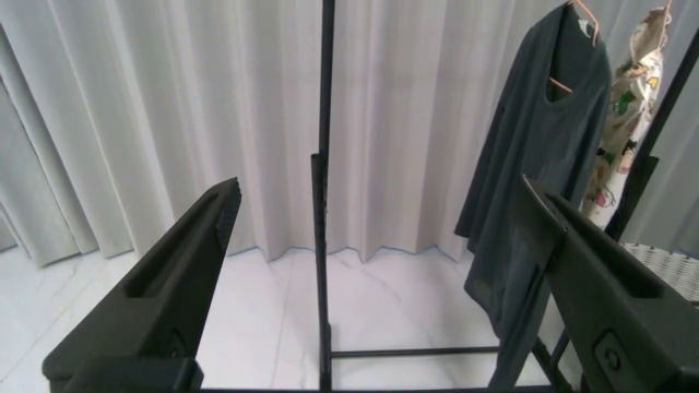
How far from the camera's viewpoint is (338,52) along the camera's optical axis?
121.1cm

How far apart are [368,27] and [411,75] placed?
22.4 centimetres

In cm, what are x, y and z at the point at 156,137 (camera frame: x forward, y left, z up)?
(129.2, 70.1, 22.6)

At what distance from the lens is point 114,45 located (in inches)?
45.40

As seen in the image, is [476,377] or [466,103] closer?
[476,377]

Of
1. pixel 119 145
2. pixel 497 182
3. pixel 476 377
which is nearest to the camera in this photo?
pixel 497 182

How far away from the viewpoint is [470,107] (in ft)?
4.319

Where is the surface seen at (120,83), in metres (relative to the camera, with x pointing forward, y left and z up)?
(1.213, 0.786, 0.398)

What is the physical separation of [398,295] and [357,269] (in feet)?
0.711

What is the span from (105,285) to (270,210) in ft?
2.347

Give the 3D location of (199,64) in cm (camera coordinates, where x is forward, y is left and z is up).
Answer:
(118.9, 50.1, 45.1)

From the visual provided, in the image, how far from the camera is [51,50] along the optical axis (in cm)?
115.9

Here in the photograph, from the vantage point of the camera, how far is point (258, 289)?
141.8 centimetres

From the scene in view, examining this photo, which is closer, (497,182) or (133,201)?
(497,182)

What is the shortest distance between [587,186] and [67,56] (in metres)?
1.535

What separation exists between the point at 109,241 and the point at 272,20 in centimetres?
114.9

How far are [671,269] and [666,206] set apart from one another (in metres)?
0.757

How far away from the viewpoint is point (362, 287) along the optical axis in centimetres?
144.5

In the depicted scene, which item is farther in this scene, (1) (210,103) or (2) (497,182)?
(1) (210,103)

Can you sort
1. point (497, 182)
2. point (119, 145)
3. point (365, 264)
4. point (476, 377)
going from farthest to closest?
point (365, 264)
point (119, 145)
point (476, 377)
point (497, 182)

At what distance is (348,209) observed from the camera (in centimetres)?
154.4

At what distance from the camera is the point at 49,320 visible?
126.0 centimetres

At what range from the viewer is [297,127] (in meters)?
1.349
